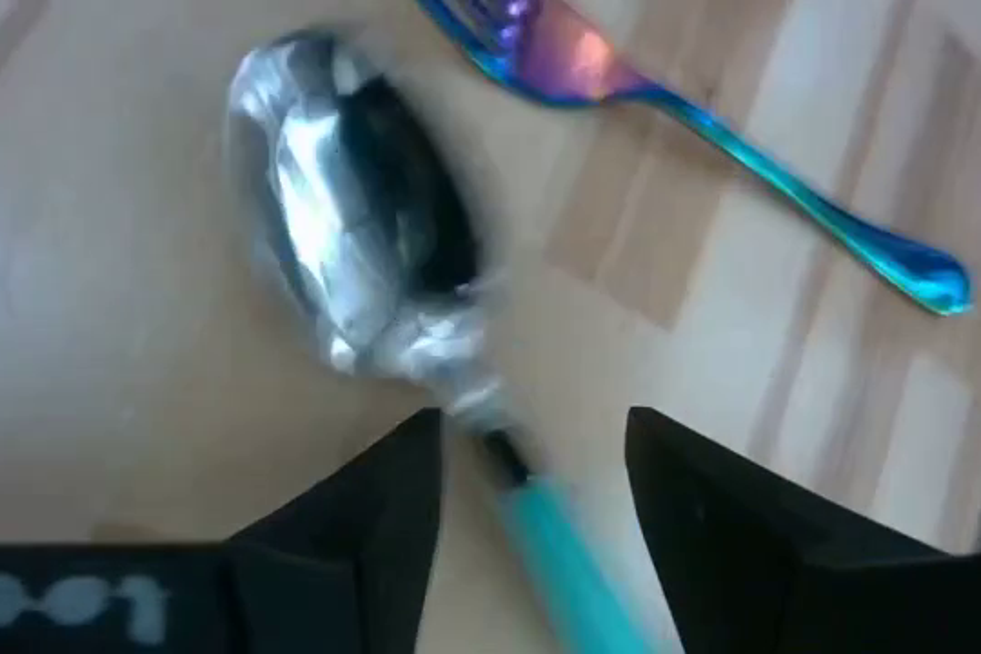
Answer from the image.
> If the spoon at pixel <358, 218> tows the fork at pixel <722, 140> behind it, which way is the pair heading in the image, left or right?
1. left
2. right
1
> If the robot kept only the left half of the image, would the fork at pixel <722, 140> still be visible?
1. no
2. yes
1
